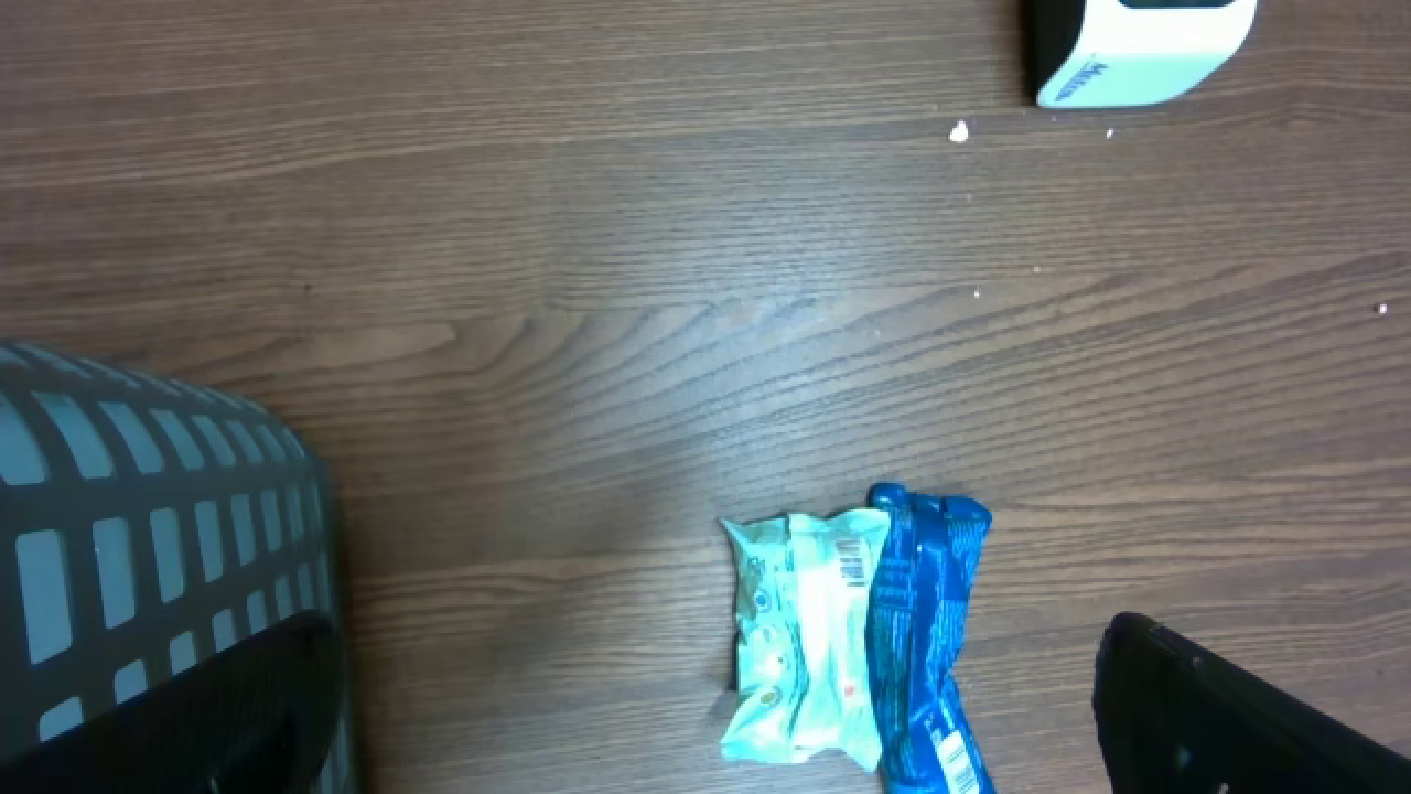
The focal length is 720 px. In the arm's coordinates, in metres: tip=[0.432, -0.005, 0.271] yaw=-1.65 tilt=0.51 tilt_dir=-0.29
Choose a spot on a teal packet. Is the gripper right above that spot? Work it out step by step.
Teal packet: pixel (805, 559)
Spot straight below the gripper: (644, 484)
Offset right in the image ≈ 0.079 m
Offset up in the image ≈ -0.035 m
Image right, in the arm's axes = (cos(yaw), sin(yaw)) = (cos(-1.65), sin(-1.65)) = (-0.079, -0.997)
Image up, in the arm's axes = (-sin(yaw), cos(yaw)) = (0.997, -0.079)
Move = offset right × image right + offset up × image up = 0.079 × (-0.079, -0.997) + (-0.035) × (0.997, -0.079) = (-0.041, -0.076) m
Goal = tip + move = (0.432, -0.005) + (-0.041, -0.076) = (0.391, -0.081) m
Length of the move = √((-0.041)² + (-0.076)²) = 0.086 m
Lined up (within 0.02 m)? 0.086 ≥ 0.02, so no
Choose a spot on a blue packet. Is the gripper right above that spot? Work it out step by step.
Blue packet: pixel (913, 554)
Spot straight below the gripper: (644, 484)
Offset right in the image ≈ 0.135 m
Offset up in the image ≈ -0.033 m
Image right, in the arm's axes = (cos(yaw), sin(yaw)) = (cos(-1.65), sin(-1.65)) = (-0.079, -0.997)
Image up, in the arm's axes = (-sin(yaw), cos(yaw)) = (0.997, -0.079)
Move = offset right × image right + offset up × image up = 0.135 × (-0.079, -0.997) + (-0.033) × (0.997, -0.079) = (-0.044, -0.132) m
Goal = tip + move = (0.432, -0.005) + (-0.044, -0.132) = (0.388, -0.137) m
Length of the move = √((-0.044)² + (-0.132)²) = 0.139 m
Lined up (within 0.02 m)? 0.139 ≥ 0.02, so no
